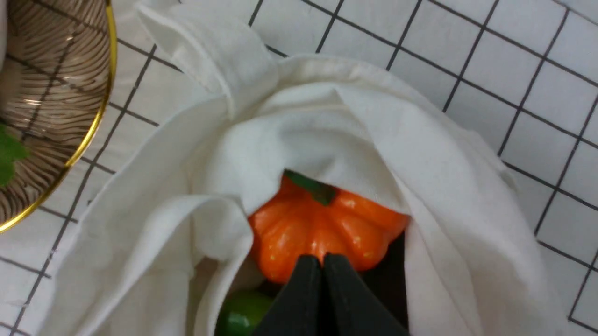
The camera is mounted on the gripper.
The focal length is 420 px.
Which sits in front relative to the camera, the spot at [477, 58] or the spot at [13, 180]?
the spot at [13, 180]
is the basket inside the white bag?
no, it's outside the bag
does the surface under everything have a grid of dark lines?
yes, it does
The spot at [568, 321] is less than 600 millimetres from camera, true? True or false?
true
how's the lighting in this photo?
it's fairly dim, with the inside of the bag in dark shadow.
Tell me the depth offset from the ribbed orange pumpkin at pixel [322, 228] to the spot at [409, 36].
approx. 90 millimetres
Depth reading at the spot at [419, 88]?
approx. 289 millimetres
